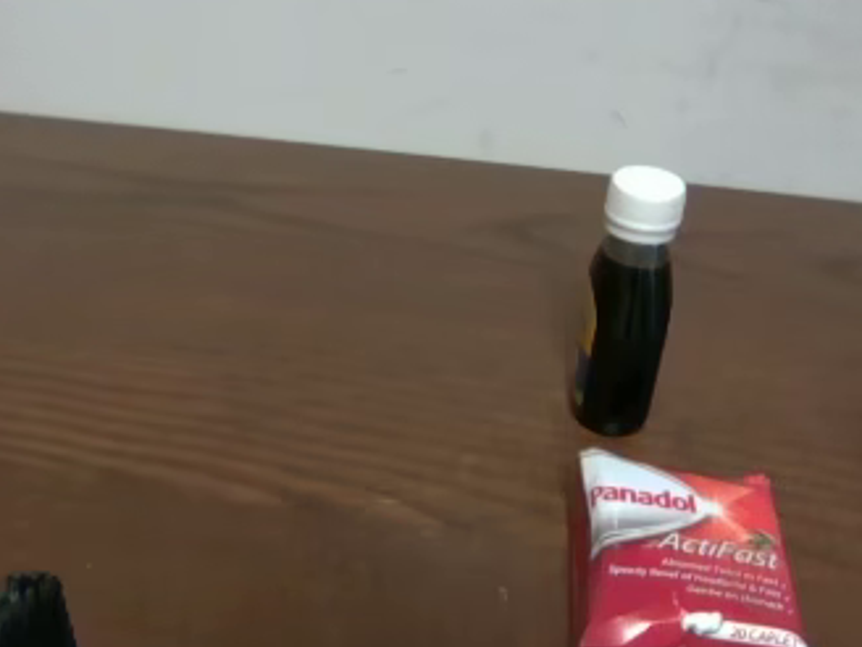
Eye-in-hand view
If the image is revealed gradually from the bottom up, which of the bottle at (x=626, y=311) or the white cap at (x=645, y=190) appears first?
The bottle.
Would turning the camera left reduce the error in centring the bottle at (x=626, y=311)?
No.
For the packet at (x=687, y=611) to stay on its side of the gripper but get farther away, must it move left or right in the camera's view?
Right.
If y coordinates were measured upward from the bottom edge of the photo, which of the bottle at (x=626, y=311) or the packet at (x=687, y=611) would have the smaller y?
The packet.
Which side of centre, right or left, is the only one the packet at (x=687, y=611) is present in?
Right.
